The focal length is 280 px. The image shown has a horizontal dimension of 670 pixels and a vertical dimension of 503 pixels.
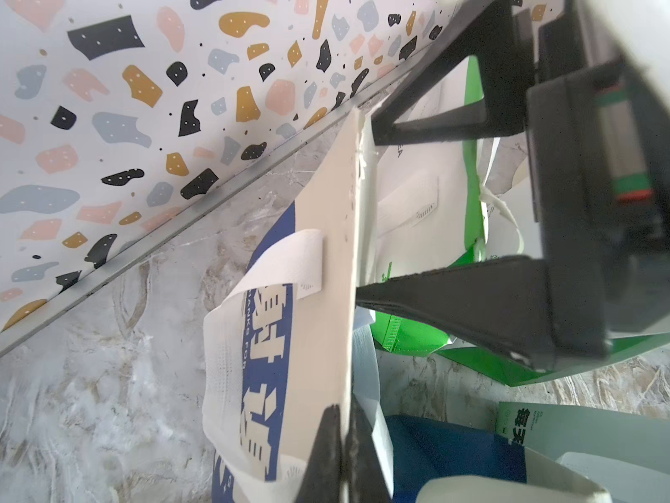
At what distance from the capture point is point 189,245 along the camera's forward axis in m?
0.396

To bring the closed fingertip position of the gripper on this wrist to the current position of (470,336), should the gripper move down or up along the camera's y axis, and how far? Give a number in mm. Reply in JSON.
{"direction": "up", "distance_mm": 32}

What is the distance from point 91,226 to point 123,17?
21.7 centimetres

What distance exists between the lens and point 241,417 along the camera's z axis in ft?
0.580

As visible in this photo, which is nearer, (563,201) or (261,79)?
(563,201)

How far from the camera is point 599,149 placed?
0.067m

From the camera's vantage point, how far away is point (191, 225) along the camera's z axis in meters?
0.422

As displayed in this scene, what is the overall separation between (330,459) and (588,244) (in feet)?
0.256

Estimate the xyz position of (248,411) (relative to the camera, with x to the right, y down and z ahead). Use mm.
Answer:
(-52, 91, 169)

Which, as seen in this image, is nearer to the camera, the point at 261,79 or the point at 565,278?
the point at 565,278

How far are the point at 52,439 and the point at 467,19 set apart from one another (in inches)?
18.78

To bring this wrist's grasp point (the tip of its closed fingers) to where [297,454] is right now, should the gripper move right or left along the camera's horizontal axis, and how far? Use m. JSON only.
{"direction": "left", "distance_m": 0.019}

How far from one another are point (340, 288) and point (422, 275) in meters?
0.034

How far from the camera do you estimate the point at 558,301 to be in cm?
6.0

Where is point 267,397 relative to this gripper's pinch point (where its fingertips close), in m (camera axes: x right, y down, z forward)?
(-0.040, 0.019, 0.057)

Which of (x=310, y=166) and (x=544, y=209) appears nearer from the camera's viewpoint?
(x=544, y=209)

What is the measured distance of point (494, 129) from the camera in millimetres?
139

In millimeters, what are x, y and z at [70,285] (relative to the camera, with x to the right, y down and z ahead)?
(-343, 42, 379)

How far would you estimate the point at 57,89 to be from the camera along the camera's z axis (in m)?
0.255

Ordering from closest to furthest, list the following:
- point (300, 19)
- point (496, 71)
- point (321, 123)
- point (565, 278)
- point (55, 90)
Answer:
point (565, 278) < point (496, 71) < point (55, 90) < point (300, 19) < point (321, 123)

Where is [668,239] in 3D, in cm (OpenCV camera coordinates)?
(7.1, -0.3, 5.7)

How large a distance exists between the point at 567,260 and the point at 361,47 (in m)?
0.539

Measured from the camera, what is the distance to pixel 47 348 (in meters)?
0.336

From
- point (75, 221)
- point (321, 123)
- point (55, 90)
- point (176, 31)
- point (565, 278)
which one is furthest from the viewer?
point (321, 123)

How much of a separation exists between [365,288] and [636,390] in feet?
1.612

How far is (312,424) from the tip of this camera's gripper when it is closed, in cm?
2.3

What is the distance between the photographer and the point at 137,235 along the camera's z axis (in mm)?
410
